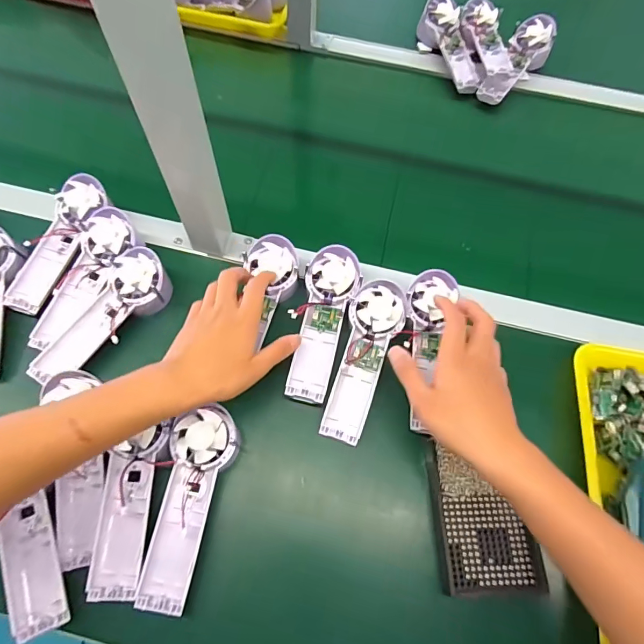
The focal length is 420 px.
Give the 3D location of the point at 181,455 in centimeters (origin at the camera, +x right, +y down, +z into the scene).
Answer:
(-12.9, 12.3, 38.9)

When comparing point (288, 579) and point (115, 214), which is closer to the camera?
point (288, 579)

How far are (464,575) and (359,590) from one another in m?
0.097

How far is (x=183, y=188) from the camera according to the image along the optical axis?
0.438 m

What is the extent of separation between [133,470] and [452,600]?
32.2 cm

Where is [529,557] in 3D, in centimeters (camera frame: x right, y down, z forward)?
(19.1, 21.7, 38.9)

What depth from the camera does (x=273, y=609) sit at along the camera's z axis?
38.1 centimetres

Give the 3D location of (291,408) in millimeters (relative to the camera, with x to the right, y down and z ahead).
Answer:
(-32, 90, 439)

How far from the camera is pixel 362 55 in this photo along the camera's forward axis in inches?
28.14

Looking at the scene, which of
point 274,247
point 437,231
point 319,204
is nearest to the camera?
point 274,247

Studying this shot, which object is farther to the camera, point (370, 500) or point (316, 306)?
point (316, 306)

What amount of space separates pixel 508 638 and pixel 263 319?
14.80 inches

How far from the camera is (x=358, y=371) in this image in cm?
45.3

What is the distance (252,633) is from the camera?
37.1cm

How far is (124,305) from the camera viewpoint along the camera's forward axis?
47.3 centimetres

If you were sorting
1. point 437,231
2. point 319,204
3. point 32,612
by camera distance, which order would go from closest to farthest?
point 32,612 → point 437,231 → point 319,204

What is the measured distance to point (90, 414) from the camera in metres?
0.304

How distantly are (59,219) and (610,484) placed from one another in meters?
0.674

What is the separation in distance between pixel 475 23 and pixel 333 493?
0.742 m

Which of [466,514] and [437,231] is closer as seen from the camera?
[466,514]

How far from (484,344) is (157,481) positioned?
33.0 cm

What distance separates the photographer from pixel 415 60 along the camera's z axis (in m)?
0.703

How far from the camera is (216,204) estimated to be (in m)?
0.475
